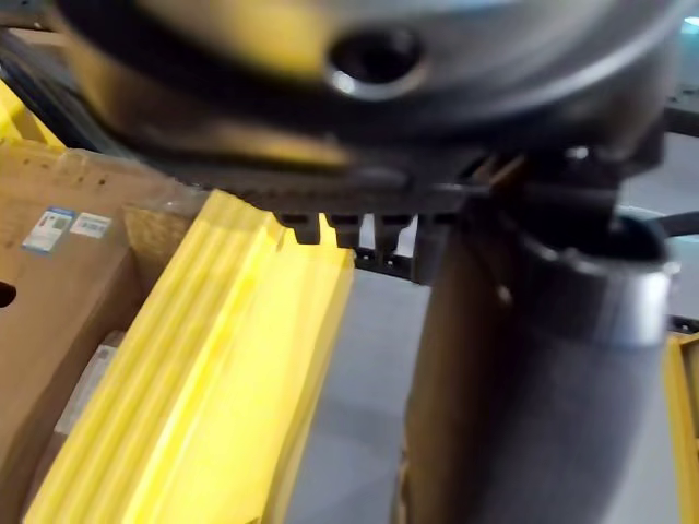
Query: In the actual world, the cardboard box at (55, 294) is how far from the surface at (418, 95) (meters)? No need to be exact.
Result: 0.50
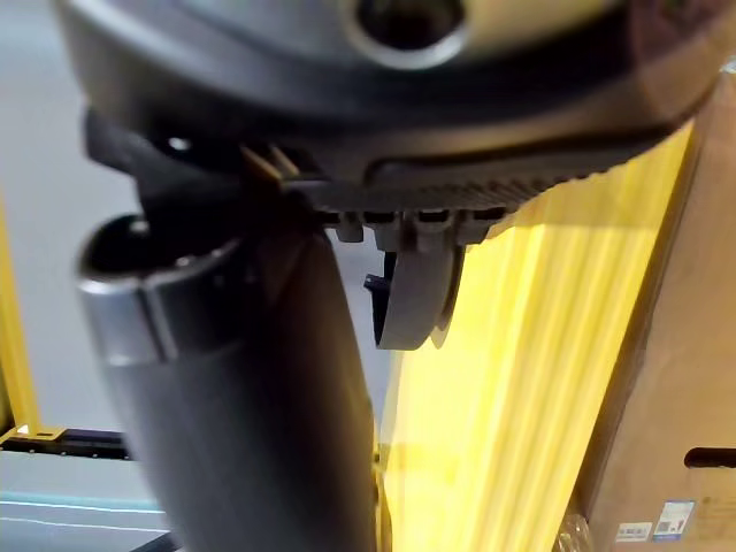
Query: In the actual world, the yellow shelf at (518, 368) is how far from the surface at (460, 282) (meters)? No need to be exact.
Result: 0.07
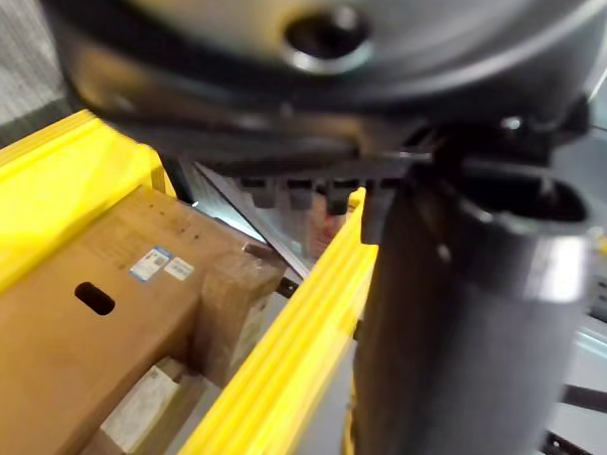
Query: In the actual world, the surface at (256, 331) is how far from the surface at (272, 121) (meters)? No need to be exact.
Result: 0.56
